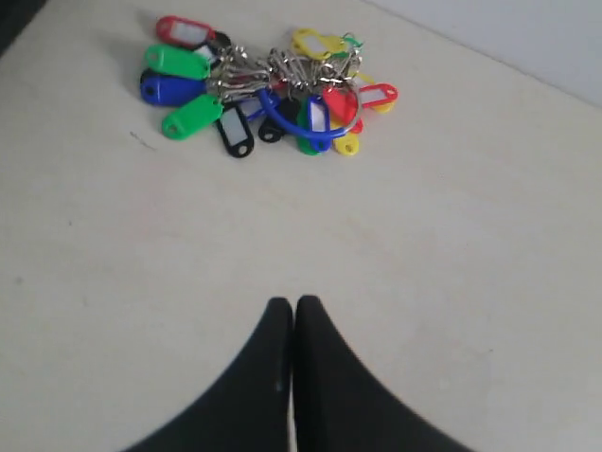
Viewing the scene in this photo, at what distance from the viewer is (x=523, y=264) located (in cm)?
38.3

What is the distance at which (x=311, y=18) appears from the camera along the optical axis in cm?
42.4

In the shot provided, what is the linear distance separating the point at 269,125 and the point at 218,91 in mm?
46

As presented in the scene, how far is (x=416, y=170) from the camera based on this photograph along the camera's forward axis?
1.276ft

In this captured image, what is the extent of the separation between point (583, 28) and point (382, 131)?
206mm

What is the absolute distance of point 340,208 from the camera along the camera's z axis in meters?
0.355

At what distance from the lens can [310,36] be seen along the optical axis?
1.321 feet

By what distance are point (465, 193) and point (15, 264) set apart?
331mm

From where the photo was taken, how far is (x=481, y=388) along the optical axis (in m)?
0.335

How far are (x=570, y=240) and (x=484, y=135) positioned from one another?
116mm

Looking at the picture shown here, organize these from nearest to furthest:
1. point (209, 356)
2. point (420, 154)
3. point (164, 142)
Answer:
point (209, 356) → point (164, 142) → point (420, 154)

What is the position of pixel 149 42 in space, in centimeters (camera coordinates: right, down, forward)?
(-12.1, -14.6, 36.7)

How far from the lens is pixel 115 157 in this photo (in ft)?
1.056

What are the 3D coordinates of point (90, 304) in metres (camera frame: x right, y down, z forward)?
(-0.126, 0.047, 0.283)

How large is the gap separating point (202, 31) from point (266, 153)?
0.111m

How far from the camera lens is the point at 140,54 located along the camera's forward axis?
14.17 inches

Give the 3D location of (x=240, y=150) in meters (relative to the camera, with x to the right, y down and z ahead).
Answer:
(-0.045, -0.057, 0.350)

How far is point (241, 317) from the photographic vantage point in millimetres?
305

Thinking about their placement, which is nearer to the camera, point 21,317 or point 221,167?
point 21,317

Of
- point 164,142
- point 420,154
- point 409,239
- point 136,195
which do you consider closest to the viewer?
point 136,195

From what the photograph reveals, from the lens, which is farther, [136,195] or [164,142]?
[164,142]

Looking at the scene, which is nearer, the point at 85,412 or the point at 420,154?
the point at 85,412

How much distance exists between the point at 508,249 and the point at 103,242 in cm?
30.7
